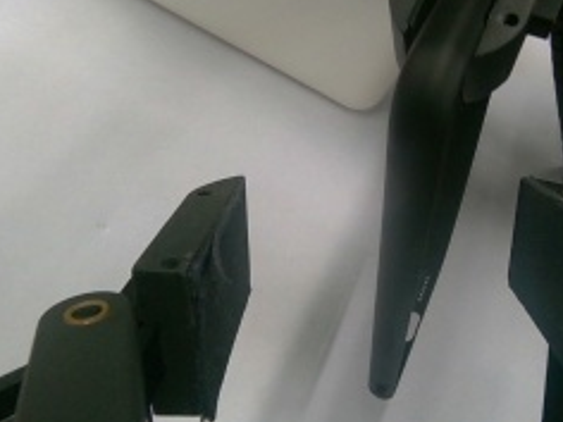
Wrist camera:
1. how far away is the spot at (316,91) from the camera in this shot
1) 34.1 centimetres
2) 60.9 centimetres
1
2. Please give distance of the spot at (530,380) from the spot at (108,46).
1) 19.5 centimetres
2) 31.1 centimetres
2
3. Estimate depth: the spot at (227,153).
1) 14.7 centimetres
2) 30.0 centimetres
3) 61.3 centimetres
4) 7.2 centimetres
2
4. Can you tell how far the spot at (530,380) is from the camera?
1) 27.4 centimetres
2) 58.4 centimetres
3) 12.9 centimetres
1
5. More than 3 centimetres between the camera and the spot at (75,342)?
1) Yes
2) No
1
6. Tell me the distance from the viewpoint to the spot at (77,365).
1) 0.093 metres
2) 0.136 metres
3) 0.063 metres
3
